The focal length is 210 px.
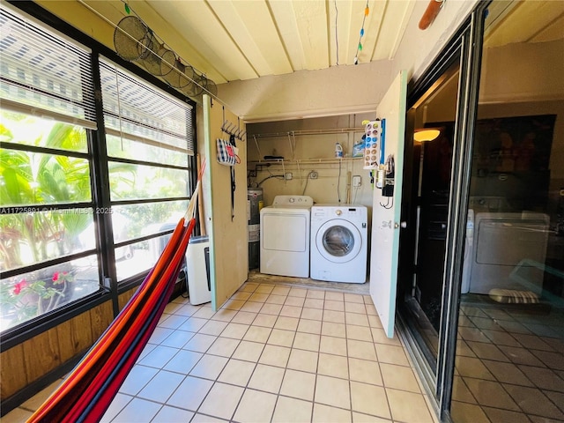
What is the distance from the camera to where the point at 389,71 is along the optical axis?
2193mm

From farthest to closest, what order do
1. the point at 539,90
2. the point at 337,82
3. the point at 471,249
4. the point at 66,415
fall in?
the point at 337,82
the point at 471,249
the point at 539,90
the point at 66,415

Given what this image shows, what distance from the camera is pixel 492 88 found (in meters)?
1.37

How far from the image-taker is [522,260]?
1737 mm

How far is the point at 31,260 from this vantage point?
1311 millimetres

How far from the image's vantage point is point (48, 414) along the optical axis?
812mm

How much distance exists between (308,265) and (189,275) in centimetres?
147

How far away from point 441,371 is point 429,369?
265 mm

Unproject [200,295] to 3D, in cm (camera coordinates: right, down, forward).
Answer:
(-88, 91, 228)

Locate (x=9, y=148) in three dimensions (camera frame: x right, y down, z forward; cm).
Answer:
(-153, -35, 118)

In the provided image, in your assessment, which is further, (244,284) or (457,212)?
(244,284)

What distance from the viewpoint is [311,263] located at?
9.18ft

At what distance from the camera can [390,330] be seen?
1.68 metres

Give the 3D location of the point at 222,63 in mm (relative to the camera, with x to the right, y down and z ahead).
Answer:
(-635, -1576, 2252)

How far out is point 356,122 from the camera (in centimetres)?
317

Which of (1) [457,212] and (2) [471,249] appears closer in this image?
(1) [457,212]

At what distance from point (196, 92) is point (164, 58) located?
0.47 m

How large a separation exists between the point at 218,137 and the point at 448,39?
5.78 feet

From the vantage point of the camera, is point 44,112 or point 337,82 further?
point 337,82

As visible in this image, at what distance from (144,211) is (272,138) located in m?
2.24

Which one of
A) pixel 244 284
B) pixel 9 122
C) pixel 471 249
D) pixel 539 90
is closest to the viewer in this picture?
pixel 9 122

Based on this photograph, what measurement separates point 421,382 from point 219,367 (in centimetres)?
131

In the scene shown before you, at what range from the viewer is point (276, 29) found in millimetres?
1750
